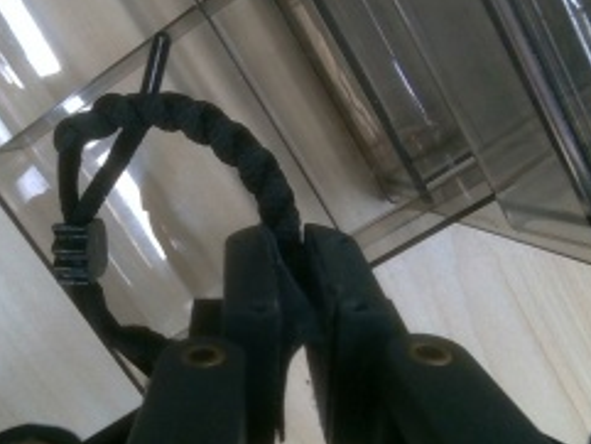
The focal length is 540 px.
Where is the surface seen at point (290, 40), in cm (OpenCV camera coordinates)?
(-0.2, -5.8, 17.3)

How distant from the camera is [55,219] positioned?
0.556ft

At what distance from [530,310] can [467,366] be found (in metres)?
0.145

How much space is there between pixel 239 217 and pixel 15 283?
0.258 feet

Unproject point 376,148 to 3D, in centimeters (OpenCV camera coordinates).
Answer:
(2.6, -2.4, 18.3)

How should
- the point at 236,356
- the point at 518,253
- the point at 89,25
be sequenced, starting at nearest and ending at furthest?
the point at 236,356
the point at 89,25
the point at 518,253

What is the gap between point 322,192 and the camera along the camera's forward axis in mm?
182

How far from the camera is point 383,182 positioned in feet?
0.605

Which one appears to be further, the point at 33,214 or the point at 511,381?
the point at 511,381

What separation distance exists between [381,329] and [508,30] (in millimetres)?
46

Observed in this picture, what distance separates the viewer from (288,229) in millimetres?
97

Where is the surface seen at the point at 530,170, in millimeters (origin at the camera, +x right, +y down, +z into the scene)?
(40, -9, 97)

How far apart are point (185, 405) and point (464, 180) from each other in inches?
4.31

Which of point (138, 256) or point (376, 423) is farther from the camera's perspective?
point (138, 256)

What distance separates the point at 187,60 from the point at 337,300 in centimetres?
11.7

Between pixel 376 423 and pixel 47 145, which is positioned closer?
pixel 376 423

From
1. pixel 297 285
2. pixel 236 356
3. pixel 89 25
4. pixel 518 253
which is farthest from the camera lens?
pixel 518 253

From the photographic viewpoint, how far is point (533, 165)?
95 mm

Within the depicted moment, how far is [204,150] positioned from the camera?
0.174 metres

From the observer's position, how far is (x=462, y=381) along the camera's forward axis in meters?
0.066

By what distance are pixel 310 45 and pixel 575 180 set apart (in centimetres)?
10.9

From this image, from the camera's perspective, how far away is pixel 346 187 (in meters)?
0.183

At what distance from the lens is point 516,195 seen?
0.107 m
